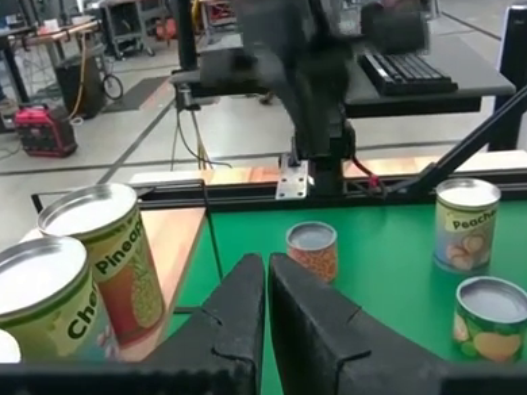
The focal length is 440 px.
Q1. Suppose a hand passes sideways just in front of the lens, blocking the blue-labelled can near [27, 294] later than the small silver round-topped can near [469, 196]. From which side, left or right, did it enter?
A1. right

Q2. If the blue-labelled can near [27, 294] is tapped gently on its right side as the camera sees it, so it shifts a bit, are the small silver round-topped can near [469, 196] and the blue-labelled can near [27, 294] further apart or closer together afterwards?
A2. further apart

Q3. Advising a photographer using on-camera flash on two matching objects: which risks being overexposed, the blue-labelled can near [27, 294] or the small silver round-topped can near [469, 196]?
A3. the blue-labelled can

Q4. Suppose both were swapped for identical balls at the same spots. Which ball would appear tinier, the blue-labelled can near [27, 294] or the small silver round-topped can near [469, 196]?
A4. the small silver round-topped can

